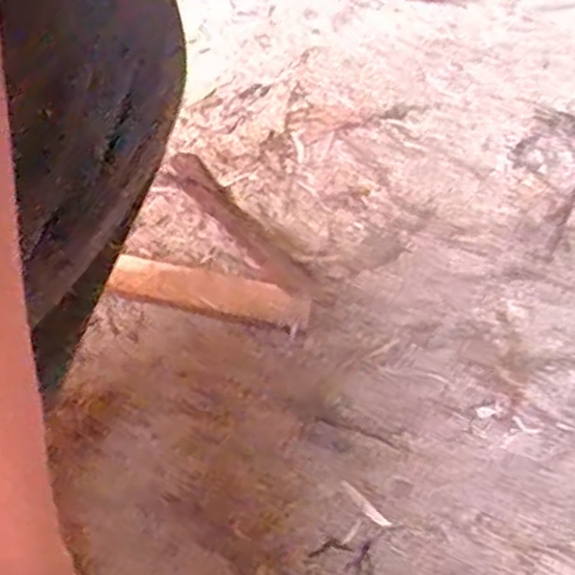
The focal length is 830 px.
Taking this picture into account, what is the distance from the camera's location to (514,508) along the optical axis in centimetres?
60.6

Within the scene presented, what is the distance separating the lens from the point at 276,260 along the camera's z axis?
30.41 inches

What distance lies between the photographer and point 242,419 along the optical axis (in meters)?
0.649

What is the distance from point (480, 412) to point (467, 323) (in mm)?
112

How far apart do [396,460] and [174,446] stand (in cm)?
16.7

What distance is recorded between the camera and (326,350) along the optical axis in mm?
712

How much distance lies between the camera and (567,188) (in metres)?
0.906

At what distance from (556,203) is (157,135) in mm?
642

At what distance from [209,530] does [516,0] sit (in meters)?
0.837

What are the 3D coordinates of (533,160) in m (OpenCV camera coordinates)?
(0.267, -0.139, 0.919)

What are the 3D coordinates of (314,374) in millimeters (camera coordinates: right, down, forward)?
(21, 71, 688)

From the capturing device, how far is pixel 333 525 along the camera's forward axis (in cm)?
58.7

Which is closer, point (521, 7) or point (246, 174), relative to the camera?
point (246, 174)

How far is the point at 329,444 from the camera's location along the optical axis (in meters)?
0.635

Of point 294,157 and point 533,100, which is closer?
point 294,157

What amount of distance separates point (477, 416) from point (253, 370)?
180mm

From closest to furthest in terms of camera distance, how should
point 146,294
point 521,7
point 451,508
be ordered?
point 451,508 → point 146,294 → point 521,7

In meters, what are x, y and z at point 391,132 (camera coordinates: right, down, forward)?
(0.113, -0.171, 0.915)

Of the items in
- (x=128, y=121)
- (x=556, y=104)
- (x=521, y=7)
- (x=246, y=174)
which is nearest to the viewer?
(x=128, y=121)

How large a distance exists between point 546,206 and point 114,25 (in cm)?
66.2

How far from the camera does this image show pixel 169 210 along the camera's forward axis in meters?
0.829

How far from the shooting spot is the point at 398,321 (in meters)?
0.754

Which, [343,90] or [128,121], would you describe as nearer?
[128,121]
